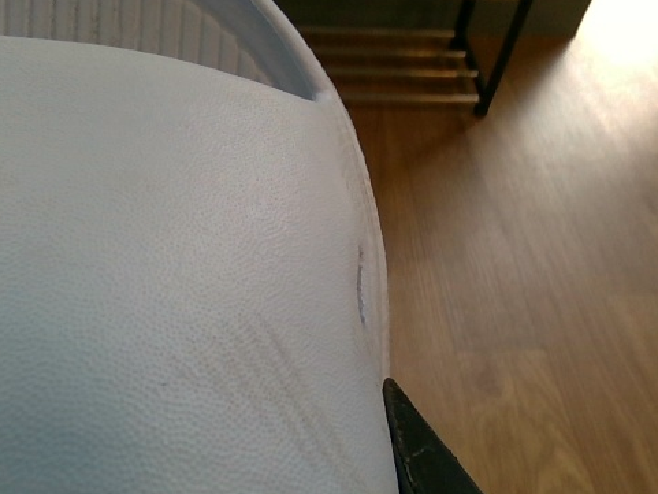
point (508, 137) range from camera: 0.804 m
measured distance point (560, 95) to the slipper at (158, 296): 0.962 m
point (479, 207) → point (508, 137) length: 0.163 m
